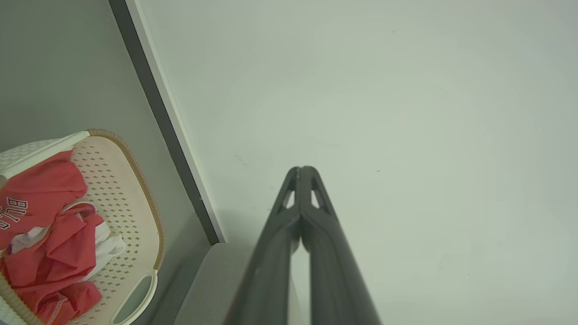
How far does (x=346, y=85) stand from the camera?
59.7cm

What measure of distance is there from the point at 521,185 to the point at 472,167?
0.14 meters

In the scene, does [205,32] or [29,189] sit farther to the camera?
[205,32]

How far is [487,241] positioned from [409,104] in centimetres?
47.9

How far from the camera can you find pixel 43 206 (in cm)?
36.7

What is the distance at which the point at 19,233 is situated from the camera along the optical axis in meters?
0.35

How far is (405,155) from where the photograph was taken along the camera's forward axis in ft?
2.12

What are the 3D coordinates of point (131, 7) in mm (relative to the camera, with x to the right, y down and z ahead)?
(-343, -336, 565)

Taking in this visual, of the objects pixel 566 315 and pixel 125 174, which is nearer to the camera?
pixel 125 174

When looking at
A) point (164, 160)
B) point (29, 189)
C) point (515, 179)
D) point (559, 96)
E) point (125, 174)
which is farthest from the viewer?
point (164, 160)

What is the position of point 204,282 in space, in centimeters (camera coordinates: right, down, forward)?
(-24.0, 34.1, 73.8)

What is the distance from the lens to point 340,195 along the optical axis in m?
0.74

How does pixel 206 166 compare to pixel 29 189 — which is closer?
pixel 29 189

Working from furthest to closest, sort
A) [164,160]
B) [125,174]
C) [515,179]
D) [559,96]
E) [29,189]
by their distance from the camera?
[164,160] > [515,179] > [559,96] > [125,174] > [29,189]

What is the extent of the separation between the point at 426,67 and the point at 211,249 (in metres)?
0.80

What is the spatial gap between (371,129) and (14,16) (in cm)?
69.3

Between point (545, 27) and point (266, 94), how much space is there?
0.59 meters

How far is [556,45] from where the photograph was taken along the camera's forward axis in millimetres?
482

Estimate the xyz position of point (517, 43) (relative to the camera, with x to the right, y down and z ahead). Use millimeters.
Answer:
(464, -242, 498)

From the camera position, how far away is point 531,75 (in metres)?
0.52

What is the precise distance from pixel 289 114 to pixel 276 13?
22.3cm

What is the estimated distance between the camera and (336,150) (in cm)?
67.6

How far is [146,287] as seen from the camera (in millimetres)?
510
